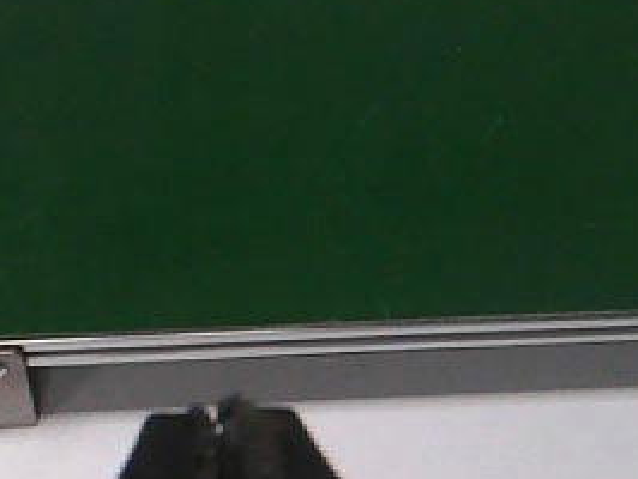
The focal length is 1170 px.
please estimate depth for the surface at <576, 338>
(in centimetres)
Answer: 34.4
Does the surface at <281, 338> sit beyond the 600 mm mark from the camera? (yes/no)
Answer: no
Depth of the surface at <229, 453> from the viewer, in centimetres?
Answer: 11.3
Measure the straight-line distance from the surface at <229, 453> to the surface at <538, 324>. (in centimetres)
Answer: 23.1
